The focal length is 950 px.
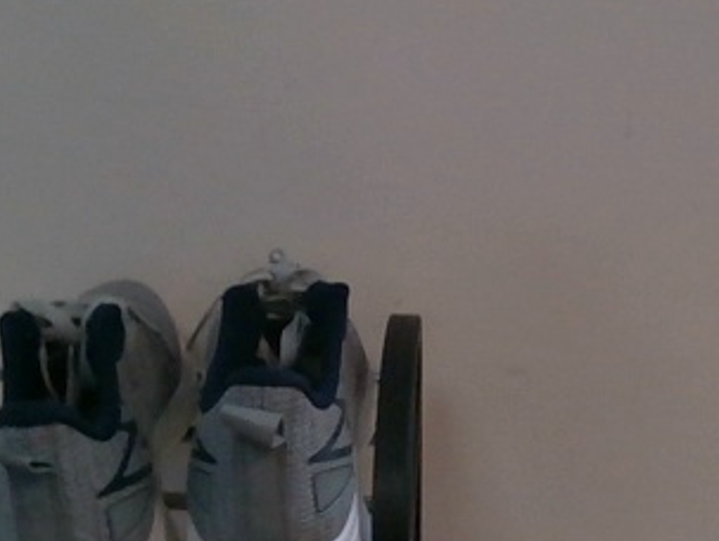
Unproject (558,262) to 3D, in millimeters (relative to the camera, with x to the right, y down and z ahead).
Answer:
(123, -5, 583)

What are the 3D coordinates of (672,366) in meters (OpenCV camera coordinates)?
(0.207, 0.063, 0.614)

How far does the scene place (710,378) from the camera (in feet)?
2.026

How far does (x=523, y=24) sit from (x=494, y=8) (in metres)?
0.018

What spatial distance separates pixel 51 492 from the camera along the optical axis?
401 millimetres

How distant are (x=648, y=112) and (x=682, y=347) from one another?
0.160m

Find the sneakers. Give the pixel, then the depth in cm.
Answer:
(274, 482), 36.0 cm

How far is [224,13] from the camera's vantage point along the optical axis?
527 mm

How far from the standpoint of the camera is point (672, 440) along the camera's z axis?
64.0cm

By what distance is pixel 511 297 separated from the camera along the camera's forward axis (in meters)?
0.593

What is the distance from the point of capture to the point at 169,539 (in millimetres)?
451

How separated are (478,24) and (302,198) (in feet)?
0.456

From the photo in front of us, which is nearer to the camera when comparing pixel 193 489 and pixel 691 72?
pixel 193 489

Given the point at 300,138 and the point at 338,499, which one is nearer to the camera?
the point at 338,499

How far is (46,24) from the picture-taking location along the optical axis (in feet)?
1.754

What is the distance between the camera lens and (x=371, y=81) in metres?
0.540

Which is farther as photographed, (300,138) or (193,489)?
(300,138)

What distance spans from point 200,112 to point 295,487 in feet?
0.855
